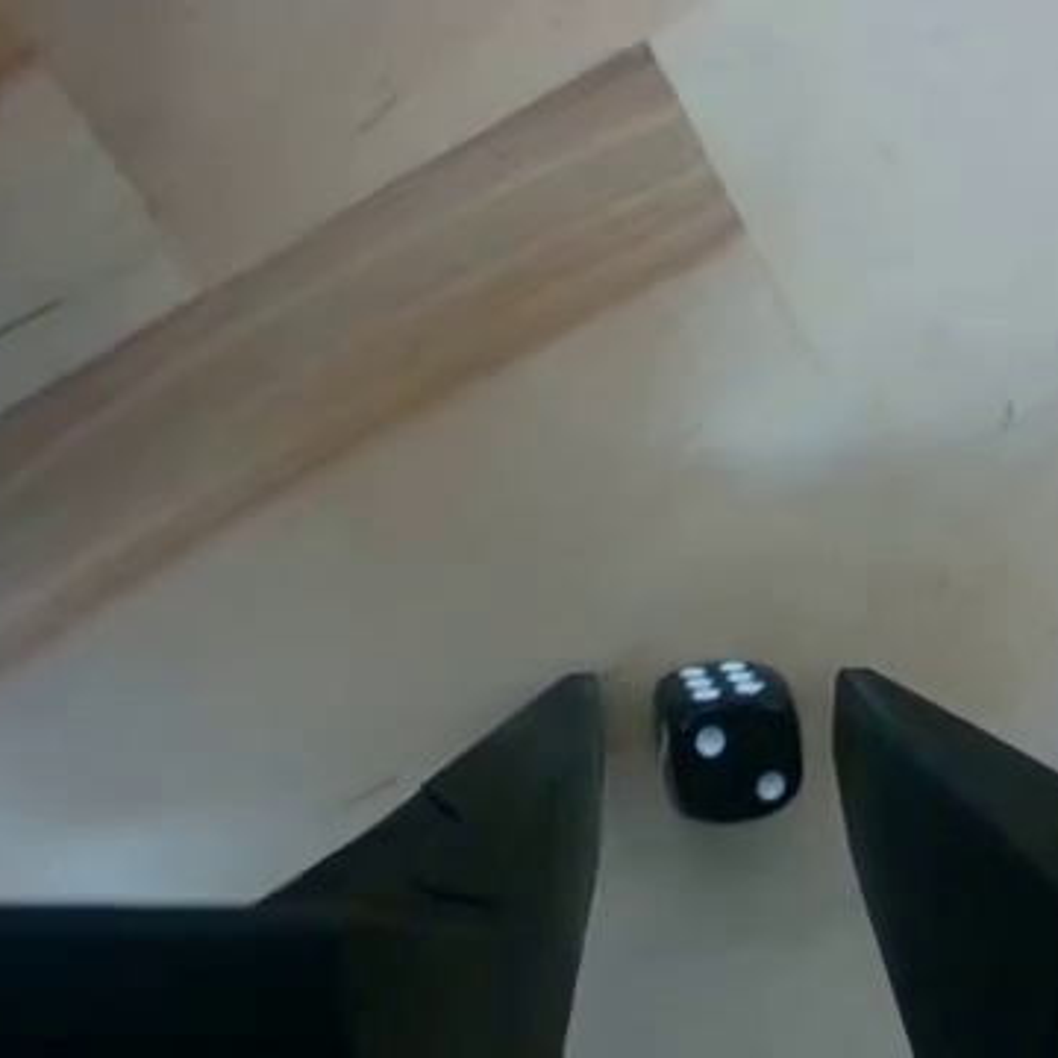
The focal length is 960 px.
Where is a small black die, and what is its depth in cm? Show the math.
Location: (721, 700)
Endpoints: (720, 663), (738, 821)
Apparent size = sqrt((738 - 720)**2 + (821 - 663)**2) = 159 px
Physical size ~ 1.7 cm
Distance = focal length * physical size / apparent size = 960 * 1.7 / 159 = 10.3 cm
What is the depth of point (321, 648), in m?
0.104
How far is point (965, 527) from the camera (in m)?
0.113
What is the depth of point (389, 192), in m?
0.097
